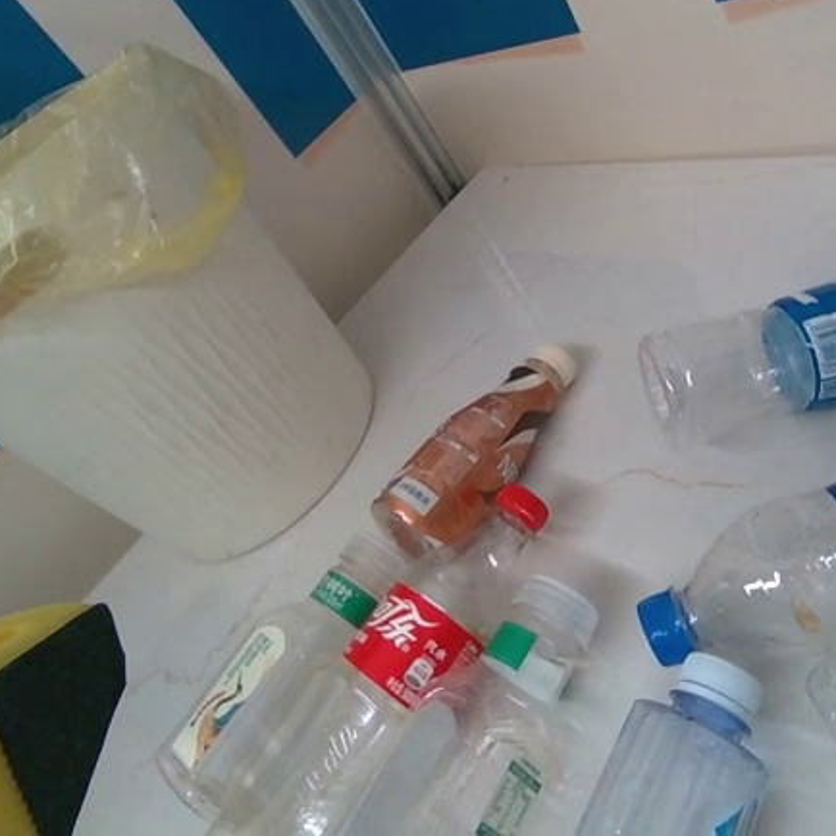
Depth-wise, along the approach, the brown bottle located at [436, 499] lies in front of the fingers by 28 centimetres.
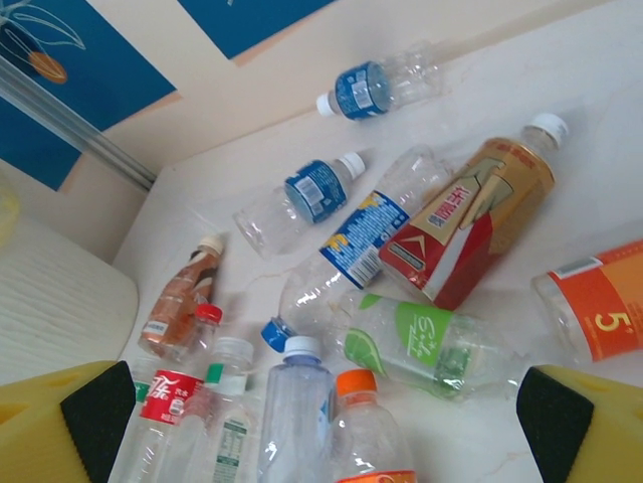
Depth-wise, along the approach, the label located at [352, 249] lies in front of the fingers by 24 centimetres.
